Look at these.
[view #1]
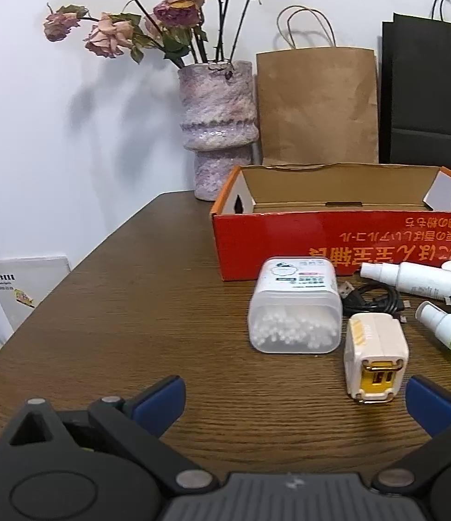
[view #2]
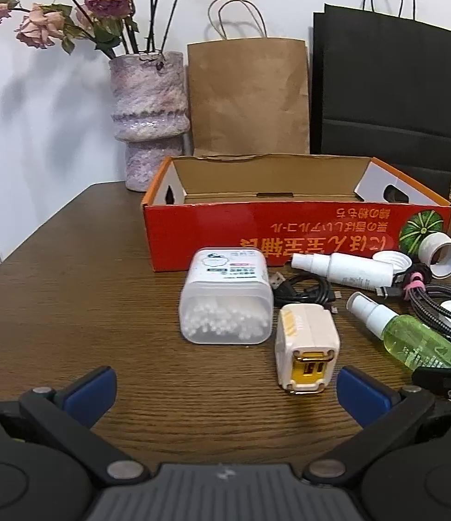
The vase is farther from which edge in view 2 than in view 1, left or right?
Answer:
right
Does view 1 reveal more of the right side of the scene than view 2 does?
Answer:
no
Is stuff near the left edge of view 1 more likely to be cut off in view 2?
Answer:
yes
